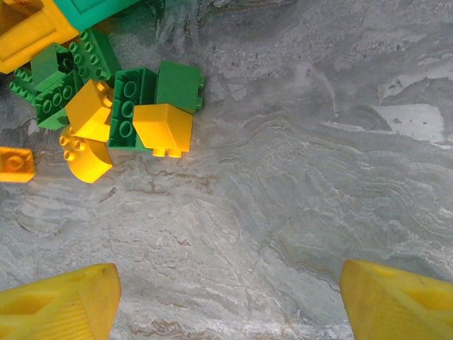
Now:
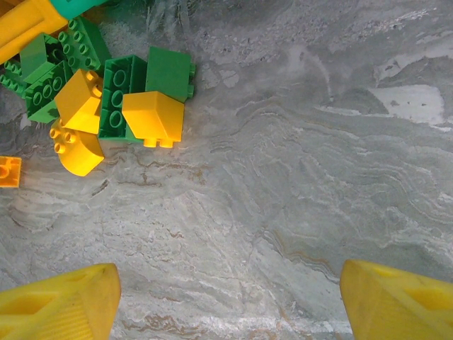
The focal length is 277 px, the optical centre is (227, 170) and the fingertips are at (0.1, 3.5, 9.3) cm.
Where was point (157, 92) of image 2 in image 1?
[168, 104]
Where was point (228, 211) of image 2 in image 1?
[235, 220]
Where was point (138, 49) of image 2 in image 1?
[147, 61]
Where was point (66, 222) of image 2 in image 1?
[73, 228]
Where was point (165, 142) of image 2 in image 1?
[174, 152]
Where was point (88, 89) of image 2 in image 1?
[99, 99]
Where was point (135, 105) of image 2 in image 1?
[146, 117]
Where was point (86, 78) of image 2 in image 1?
[97, 89]
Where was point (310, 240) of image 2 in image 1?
[315, 250]
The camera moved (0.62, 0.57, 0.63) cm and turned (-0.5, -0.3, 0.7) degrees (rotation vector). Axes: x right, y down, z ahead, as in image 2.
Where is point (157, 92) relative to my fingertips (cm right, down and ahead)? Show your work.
Match in image 1: (168, 104)
Lens distortion: small
Corrected for the turn = (168, 104) rotated by (0.5, 0.3, -0.7) degrees = (169, 102)
Shift in x = 169 - 157 = 12 px
Pixels from centre = 169 - 227 = -58 px
Depth = (focal length · move right - pixels from centre · move ahead) / shift = (277 · 0.62 - (-58) · 0.63) / 12 = (171.74 - (-36.54)) / 12 = 208.28 / 12 = 17.4 cm
Right of the camera = (x - centre x) · depth / focal length = (157 - 227) · 17.4 / 277 = -4.4 cm
Down from the camera = (y - centre y) · depth / focal length = (92 - 170) · 17.4 / 277 = -4.9 cm
Offset = (right, down, depth) - fingertips = (-4.4, -4.9, 17.4) - (0.1, 3.5, 9.3) = (-4.5, -8.4, 8.1) cm
Would closing now pinch that exact spot? no
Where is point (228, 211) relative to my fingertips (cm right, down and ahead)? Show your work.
Match in image 1: (235, 220)
Lens distortion: small
Corrected for the turn = (235, 220) rotated by (0.5, 0.3, -0.7) degrees = (237, 217)
Shift in x = 237 - 228 = 9 px, too small to triangulate
Depth by eye ≈ 18.7 cm
Right of the camera = (x - centre x) · depth / focal length = (228 - 227) · 18.7 / 277 = 0.1 cm
Down from the camera = (y - centre y) · depth / focal length = (211 - 170) · 18.7 / 277 = 2.8 cm
Offset = (right, down, depth) - fingertips = (0.1, 2.8, 18.7) - (0.1, 3.5, 9.3) = (0.0, -0.7, 9.4) cm
Would closing now pinch that exact spot? no
